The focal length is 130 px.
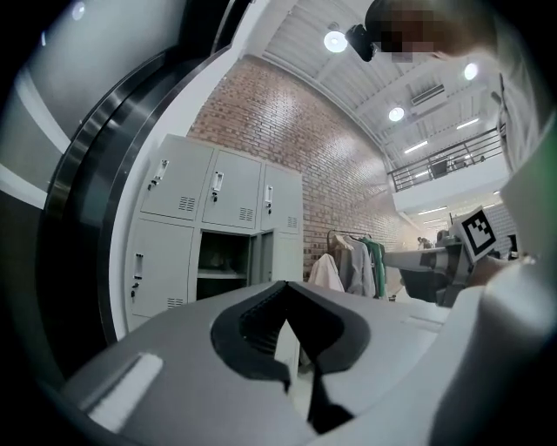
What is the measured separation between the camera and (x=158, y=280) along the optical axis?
39.8 cm
